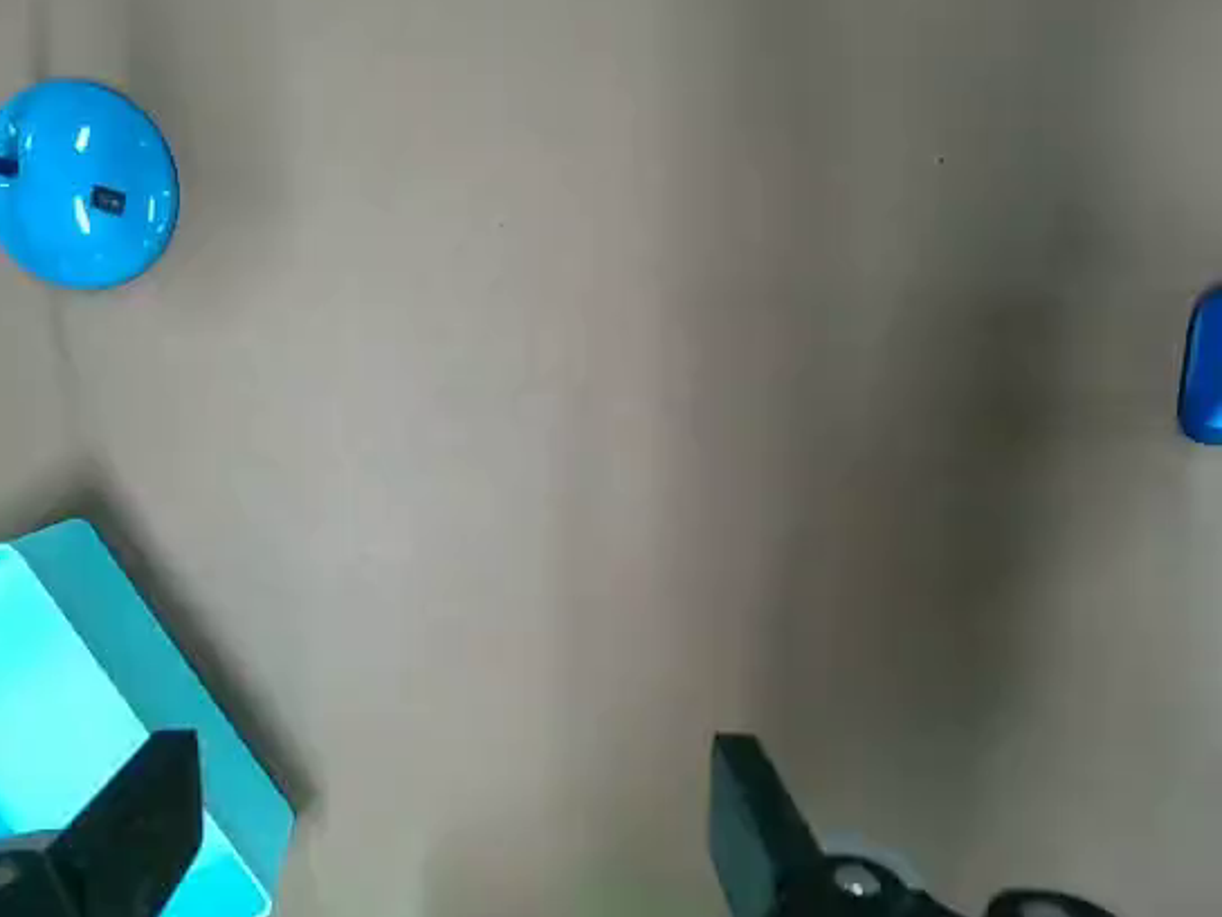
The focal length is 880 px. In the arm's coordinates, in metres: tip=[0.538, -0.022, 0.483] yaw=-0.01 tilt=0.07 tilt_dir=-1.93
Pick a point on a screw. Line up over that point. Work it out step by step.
Screw: pixel (1045, 913)
Spot straight below the gripper: (522, 406)
Error right in the image: about 0.067 m
Error up in the image: about 0.016 m, after correcting for the viewing angle (in raw pixels, the point is below the landing spot)
Image right, in the arm's axes = (cos(yaw), sin(yaw)) = (cos(-0.01), sin(-0.01)) = (1.000, -0.010)
Image up, in the arm's axes = (-sin(yaw), cos(yaw)) = (0.010, 1.000)
Move = error right * image right + error up * image up = 0.067 * (1.000, -0.010) + 0.016 * (0.010, 1.000) = (0.067, 0.015) m
Target = tip + move = (0.538, -0.022) + (0.067, 0.015) = (0.605, -0.007) m
Length of the move = sqrt(0.067^2 + 0.015^2) = 0.069 m
Already lined up (within 0.02 m)? 0.069 >= 0.02, so no
